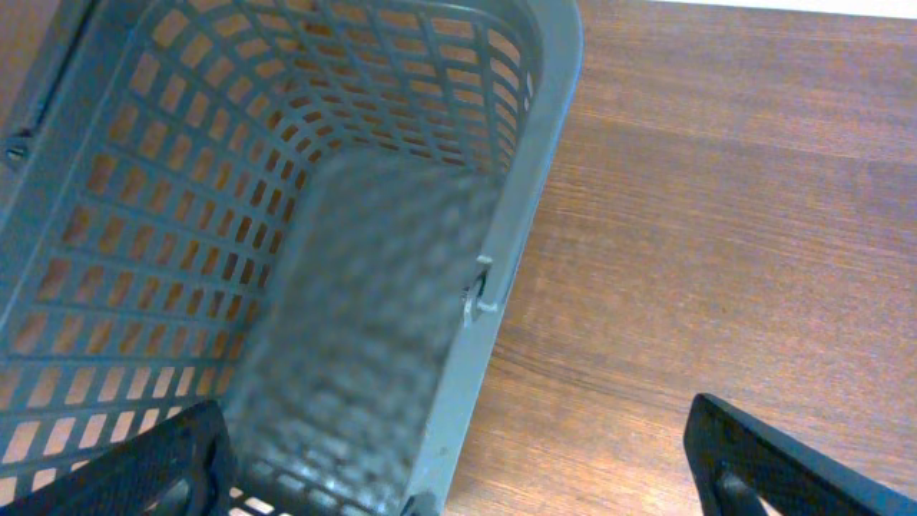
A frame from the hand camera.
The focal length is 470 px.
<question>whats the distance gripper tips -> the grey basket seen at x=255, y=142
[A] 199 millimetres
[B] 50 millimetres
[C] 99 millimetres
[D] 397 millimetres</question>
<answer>[D] 397 millimetres</answer>
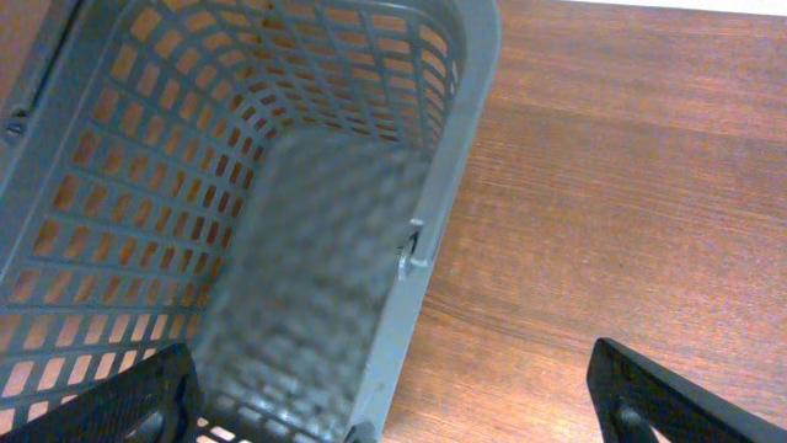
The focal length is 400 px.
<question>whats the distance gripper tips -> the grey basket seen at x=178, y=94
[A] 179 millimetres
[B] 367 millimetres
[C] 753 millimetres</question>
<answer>[B] 367 millimetres</answer>
